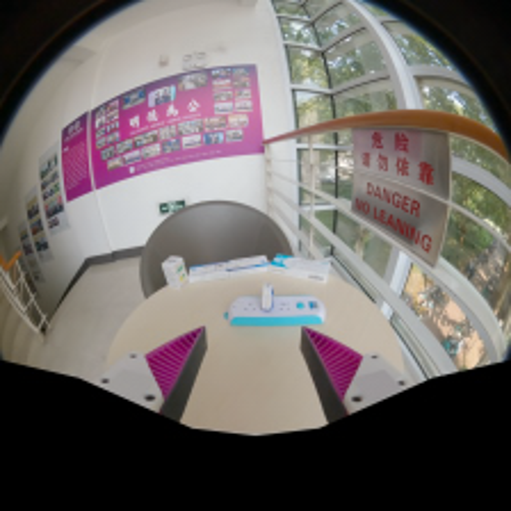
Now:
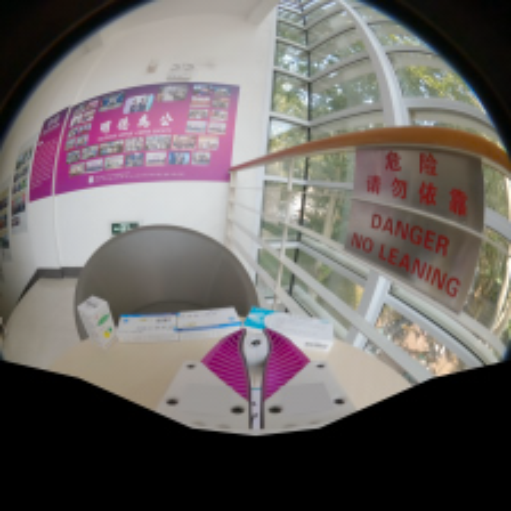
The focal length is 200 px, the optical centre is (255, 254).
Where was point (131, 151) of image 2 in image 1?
[166, 139]
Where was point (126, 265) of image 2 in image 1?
[183, 237]
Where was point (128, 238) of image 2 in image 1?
[182, 215]
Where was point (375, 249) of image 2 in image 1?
[371, 211]
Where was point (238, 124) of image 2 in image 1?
[263, 100]
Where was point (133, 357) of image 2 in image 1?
[200, 289]
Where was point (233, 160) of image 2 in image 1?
[265, 134]
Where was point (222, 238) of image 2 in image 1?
[264, 205]
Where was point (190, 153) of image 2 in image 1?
[223, 133]
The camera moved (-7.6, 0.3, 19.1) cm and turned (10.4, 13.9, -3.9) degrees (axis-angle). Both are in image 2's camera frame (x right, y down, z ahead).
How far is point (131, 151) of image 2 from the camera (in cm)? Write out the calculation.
Same point in image 1: (166, 139)
Lens distortion: too large to triangulate
Depth ≈ 150.6 cm
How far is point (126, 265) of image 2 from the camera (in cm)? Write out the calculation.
Same point in image 1: (183, 237)
Lens distortion: too large to triangulate
Depth ≈ 76.5 cm
